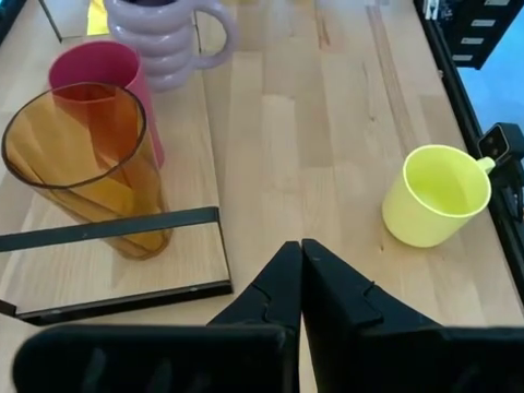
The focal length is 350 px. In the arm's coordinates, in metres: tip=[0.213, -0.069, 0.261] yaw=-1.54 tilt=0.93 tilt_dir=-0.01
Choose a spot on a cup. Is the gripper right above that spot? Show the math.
Cup: pixel (439, 192)
Going straight down, the gripper lands at: (257, 377)
Gap right in the picture ≈ 0.205 m
Gap up in the picture ≈ 0.185 m
Picture right, in the arm's axes = (cos(yaw), sin(yaw)) = (cos(-1.54), sin(-1.54)) = (0.031, -1.000)
Picture up, in the arm's axes = (-sin(yaw), cos(yaw)) = (1.000, 0.031)
Move = gap right × picture right + gap up × picture up = 0.205 × (0.031, -1.000) + 0.185 × (1.000, 0.031) = (0.191, -0.199) m
Goal = tip + move = (0.213, -0.069) + (0.191, -0.199) = (0.404, -0.268) m
Length of the move = √(0.191² + (-0.199)²) = 0.276 m
Lined up (within 0.02 m)? 0.276 ≥ 0.02, so no
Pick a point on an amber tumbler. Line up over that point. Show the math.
Amber tumbler: pixel (78, 152)
Going straight down, the gripper lands at: (257, 377)
Gap right in the picture ≈ -0.147 m
Gap up in the picture ≈ 0.138 m
Picture right, in the arm's axes = (cos(yaw), sin(yaw)) = (cos(-1.54), sin(-1.54)) = (0.031, -1.000)
Picture up, in the arm's axes = (-sin(yaw), cos(yaw)) = (1.000, 0.031)
Move = gap right × picture right + gap up × picture up = -0.147 × (0.031, -1.000) + 0.138 × (1.000, 0.031) = (0.133, 0.151) m
Goal = tip + move = (0.213, -0.069) + (0.133, 0.151) = (0.346, 0.082) m
Length of the move = √(0.133² + 0.151²) = 0.201 m
Lined up before moving (within 0.02 m)? 0.201 ≥ 0.02, so no
